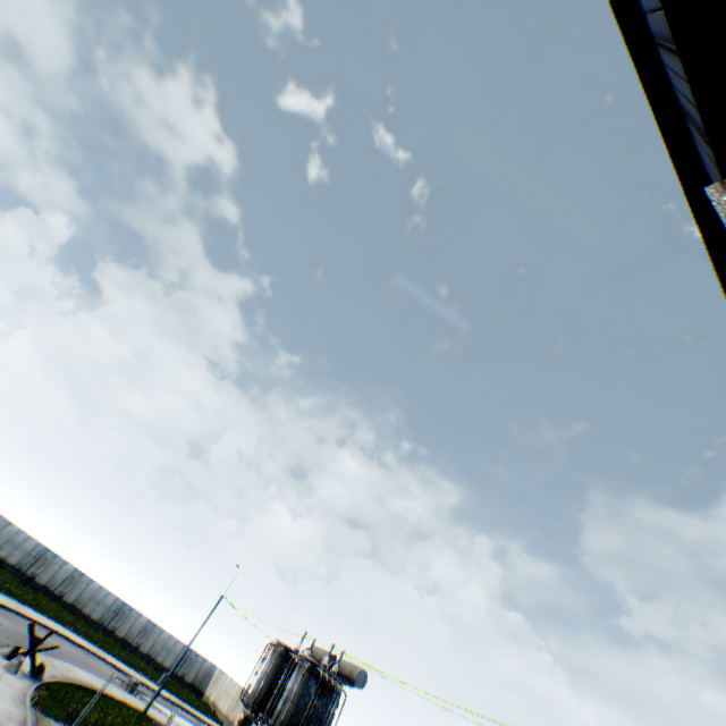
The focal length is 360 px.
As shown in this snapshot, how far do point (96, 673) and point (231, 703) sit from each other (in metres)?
23.5

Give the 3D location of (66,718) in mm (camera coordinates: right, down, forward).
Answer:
(-13356, 16012, 16344)

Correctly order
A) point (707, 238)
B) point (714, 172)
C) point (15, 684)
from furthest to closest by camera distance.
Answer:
point (15, 684) > point (707, 238) > point (714, 172)

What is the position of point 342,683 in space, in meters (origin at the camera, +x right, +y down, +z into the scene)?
(-1.00, 15.26, 17.28)

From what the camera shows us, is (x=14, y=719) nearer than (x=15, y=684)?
Yes

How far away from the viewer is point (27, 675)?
17766mm

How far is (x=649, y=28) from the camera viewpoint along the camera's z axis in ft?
22.5

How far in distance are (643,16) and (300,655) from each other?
2593cm

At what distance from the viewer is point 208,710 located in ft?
132

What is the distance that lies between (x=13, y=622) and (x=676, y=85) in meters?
41.3

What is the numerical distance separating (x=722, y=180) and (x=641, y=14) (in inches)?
226

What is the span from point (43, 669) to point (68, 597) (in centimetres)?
3046

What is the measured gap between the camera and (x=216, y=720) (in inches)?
1547

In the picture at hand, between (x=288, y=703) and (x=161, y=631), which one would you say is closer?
(x=288, y=703)

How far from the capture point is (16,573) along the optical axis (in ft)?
128

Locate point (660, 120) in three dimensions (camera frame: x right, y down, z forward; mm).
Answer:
(6322, -5142, 7707)

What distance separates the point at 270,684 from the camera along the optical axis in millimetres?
17375

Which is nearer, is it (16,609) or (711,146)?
(711,146)

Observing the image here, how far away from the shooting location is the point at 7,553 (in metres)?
39.0

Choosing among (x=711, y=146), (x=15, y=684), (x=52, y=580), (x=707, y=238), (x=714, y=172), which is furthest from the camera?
(x=52, y=580)

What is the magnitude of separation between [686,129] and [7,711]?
2720cm

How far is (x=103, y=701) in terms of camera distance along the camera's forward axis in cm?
2131

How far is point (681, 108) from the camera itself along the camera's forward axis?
677 centimetres
